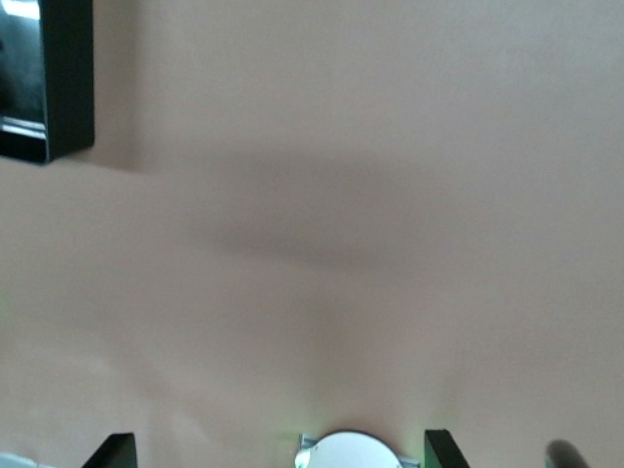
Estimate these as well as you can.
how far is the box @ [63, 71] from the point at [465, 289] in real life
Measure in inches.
Straight line: 22.0 in.
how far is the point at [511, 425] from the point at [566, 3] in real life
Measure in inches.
Straight line: 20.7 in.
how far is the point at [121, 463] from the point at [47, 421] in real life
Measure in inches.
Straight line: 36.5 in.
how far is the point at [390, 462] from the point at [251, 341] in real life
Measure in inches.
Straight line: 10.7 in.
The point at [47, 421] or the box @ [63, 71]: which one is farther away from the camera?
That would be the point at [47, 421].
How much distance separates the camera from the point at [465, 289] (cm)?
Estimated at 62.0 cm.
